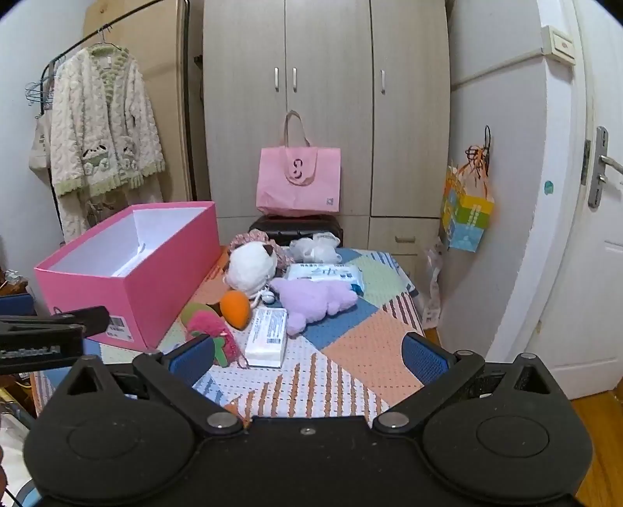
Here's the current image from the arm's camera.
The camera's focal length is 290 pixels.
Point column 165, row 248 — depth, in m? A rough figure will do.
0.35 m
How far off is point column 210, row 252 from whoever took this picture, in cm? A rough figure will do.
50 cm
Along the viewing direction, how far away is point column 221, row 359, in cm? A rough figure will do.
30 cm
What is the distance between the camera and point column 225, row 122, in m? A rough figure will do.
1.07 m
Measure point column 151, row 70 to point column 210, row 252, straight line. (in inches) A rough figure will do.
48 in
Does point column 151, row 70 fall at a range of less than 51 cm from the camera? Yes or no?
no
